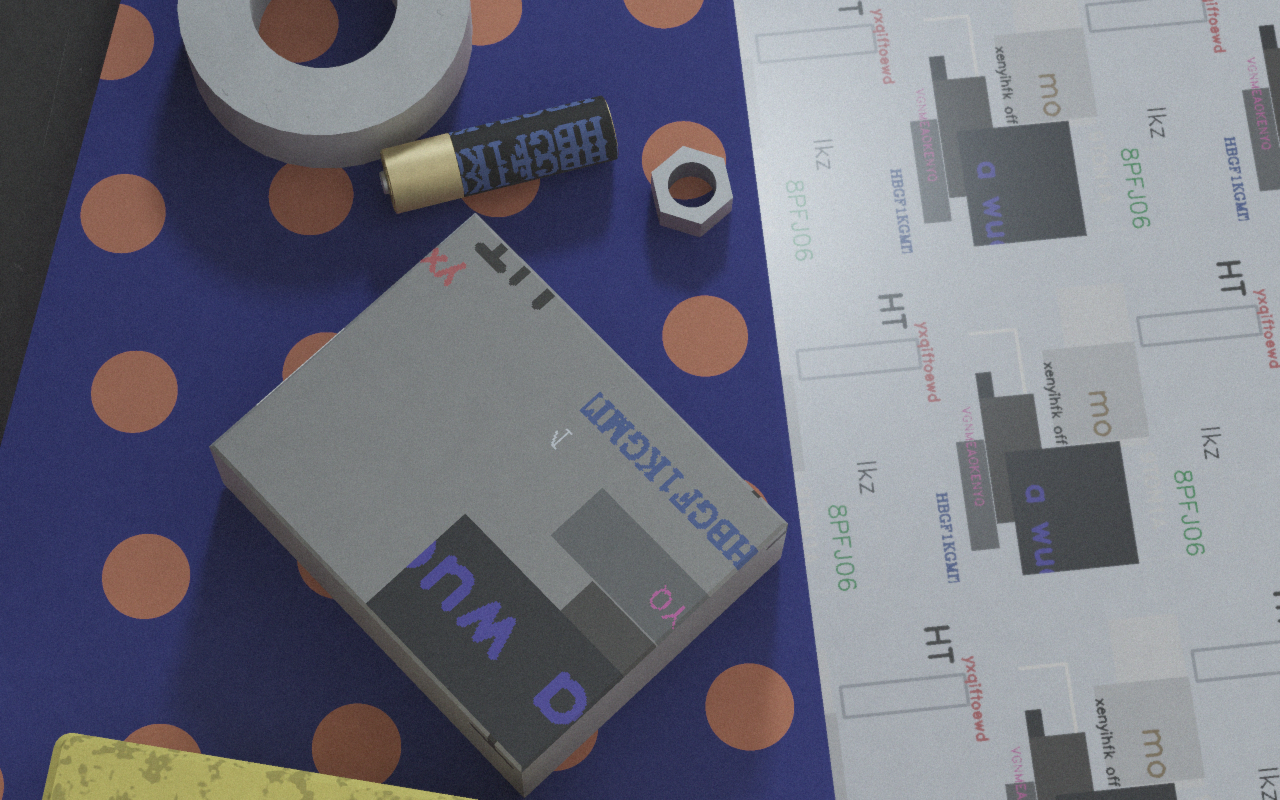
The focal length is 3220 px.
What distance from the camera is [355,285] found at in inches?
27.45

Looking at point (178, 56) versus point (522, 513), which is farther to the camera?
point (178, 56)

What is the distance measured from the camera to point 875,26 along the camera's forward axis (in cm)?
153.8

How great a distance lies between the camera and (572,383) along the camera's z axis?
66.1 cm

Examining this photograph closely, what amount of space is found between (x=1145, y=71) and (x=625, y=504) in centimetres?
93.0

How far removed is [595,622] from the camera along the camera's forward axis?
64.6 centimetres

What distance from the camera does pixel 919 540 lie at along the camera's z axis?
146.1 centimetres

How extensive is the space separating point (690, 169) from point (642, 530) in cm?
9.2

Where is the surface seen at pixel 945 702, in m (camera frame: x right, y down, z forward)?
(0.136, 0.135, 1.438)

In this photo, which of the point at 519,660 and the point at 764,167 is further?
the point at 764,167

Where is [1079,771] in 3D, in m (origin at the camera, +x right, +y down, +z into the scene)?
(0.195, 0.165, 1.430)

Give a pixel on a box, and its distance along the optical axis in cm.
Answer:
(500, 502), 65.3 cm

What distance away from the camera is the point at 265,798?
63.7 centimetres

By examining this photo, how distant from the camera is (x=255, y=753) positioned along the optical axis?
0.666 metres

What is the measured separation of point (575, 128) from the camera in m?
0.694

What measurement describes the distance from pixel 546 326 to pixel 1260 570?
2.801 ft

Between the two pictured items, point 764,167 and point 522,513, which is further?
point 764,167

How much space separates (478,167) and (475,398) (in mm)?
59
